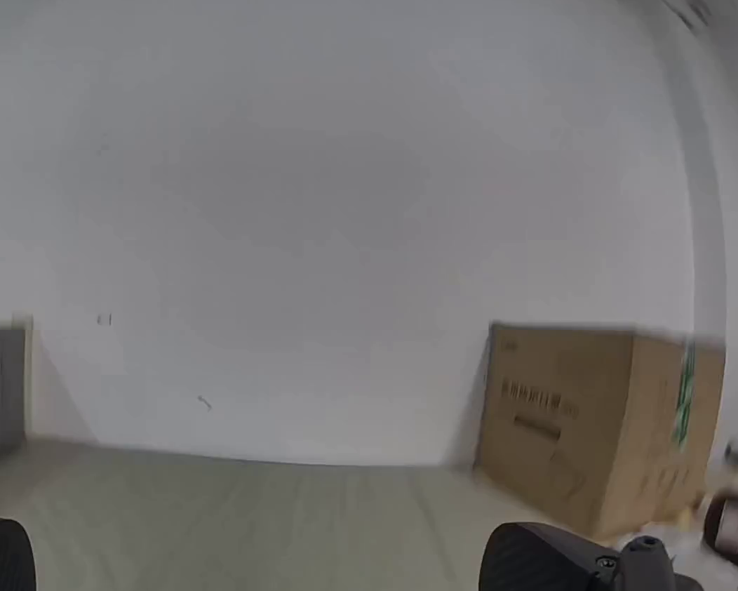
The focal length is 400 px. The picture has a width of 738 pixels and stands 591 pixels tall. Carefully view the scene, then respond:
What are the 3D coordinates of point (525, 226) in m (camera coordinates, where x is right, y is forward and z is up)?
(0.594, 1.442, 0.259)

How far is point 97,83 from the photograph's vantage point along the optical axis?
99.9cm

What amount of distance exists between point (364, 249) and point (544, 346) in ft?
1.967

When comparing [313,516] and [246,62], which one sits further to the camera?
[246,62]

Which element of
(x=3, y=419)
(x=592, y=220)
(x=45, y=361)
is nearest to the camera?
(x=3, y=419)

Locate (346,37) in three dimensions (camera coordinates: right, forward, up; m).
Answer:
(-0.026, 1.279, 0.936)

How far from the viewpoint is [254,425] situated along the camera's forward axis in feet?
3.619

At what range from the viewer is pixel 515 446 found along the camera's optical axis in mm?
1119

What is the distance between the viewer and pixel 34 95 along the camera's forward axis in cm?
92.1

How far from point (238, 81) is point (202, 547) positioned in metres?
1.313

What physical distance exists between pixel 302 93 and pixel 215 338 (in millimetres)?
843

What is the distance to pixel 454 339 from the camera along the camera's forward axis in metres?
1.324

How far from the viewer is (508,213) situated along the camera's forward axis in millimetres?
1421

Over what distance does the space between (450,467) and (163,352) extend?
936mm

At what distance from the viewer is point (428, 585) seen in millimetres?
542

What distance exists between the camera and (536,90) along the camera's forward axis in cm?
152.2

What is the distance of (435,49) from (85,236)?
1422mm

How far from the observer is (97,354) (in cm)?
97.0

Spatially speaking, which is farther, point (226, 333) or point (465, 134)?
point (465, 134)

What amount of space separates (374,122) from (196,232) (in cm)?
69.2

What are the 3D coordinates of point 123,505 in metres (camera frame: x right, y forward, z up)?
(-0.528, 0.685, -0.474)

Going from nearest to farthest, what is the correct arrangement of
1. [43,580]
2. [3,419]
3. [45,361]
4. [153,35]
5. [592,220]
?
[43,580] → [3,419] → [45,361] → [153,35] → [592,220]

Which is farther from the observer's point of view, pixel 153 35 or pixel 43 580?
pixel 153 35
